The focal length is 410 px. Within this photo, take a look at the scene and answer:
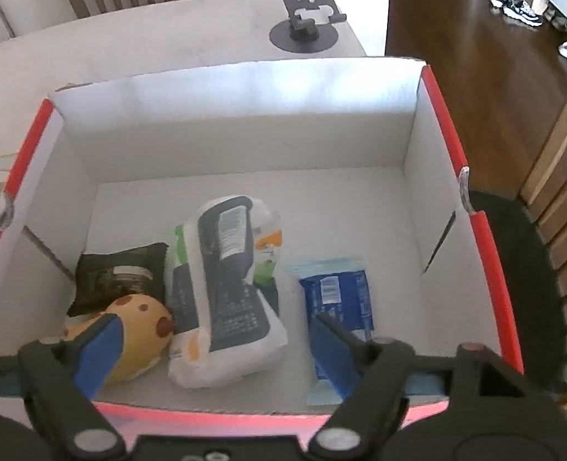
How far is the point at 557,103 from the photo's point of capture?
1.27m

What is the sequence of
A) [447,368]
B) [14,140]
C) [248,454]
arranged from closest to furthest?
[248,454] < [447,368] < [14,140]

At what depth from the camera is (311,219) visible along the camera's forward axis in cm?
30.6

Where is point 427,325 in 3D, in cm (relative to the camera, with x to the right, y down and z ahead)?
(9.7, 6.1, 26.2)

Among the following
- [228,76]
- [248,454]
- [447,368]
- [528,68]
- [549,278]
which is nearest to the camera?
[248,454]

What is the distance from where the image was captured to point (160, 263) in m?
0.27

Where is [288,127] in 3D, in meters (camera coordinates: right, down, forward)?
(0.005, -0.071, 0.288)

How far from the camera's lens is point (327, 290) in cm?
26.4

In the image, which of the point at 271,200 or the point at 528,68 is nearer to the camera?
the point at 271,200

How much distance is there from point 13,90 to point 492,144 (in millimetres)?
1282

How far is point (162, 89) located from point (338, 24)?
27.3 cm

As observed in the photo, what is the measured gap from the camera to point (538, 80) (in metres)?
1.34

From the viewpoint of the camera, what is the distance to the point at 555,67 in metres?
1.38

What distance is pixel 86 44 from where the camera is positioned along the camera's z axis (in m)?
0.51

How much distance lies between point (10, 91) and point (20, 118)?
3.37 inches

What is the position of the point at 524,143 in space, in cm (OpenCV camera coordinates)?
(80.2, -28.4, 119.6)

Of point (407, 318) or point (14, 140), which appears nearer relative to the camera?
point (407, 318)

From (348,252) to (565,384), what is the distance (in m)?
0.47

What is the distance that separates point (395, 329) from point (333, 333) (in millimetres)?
160

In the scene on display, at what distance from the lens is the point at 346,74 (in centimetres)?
24.7

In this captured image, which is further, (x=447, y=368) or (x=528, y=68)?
(x=528, y=68)

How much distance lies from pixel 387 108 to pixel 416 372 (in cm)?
22.1

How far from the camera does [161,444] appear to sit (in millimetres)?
57
